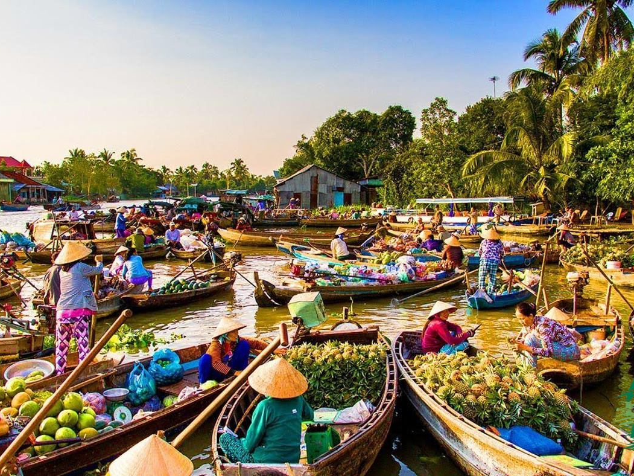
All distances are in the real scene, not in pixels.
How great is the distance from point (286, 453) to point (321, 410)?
1.46 meters

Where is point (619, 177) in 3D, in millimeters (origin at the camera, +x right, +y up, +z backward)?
(13113, 2626, -21288)

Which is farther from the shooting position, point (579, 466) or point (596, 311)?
point (596, 311)

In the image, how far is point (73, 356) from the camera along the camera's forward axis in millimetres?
6619

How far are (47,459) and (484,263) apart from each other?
382 inches

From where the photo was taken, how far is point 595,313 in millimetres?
9489

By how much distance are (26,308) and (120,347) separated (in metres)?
4.12

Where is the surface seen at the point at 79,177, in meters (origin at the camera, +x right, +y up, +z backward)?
(-34.67, 8.76, -71.77)

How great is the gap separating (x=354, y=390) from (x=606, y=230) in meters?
19.9

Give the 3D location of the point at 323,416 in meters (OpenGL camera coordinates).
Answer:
(0.07, -1.96, -5.40)

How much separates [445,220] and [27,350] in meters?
23.3

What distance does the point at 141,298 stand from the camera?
36.1ft

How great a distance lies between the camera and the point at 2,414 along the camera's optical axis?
440cm

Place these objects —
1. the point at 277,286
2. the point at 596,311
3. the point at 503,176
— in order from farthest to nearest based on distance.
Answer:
the point at 503,176
the point at 277,286
the point at 596,311

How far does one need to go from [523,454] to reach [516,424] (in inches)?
28.0

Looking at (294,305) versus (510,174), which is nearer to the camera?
(294,305)

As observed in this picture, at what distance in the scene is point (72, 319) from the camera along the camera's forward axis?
6436mm

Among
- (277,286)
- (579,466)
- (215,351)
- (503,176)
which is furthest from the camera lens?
(503,176)

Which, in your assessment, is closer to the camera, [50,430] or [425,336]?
[50,430]

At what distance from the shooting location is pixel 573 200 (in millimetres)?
27475

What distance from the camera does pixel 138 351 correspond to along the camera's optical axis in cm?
928

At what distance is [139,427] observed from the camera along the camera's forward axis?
499 centimetres

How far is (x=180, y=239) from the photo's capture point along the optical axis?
2077 centimetres
